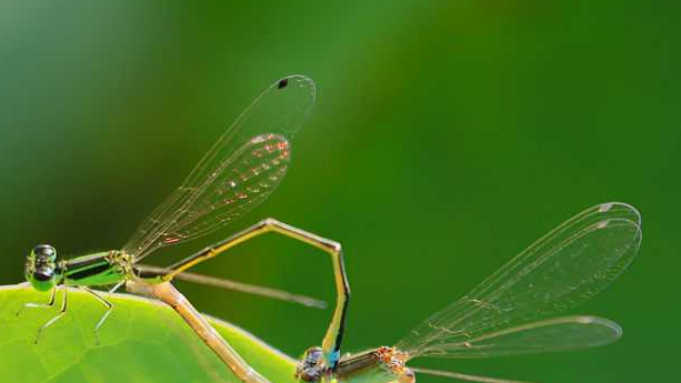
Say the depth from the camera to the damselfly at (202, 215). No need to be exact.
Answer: 3 inches
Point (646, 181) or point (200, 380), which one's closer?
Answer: point (200, 380)
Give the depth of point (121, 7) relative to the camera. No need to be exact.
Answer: 3 inches
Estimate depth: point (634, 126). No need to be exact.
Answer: 3 inches
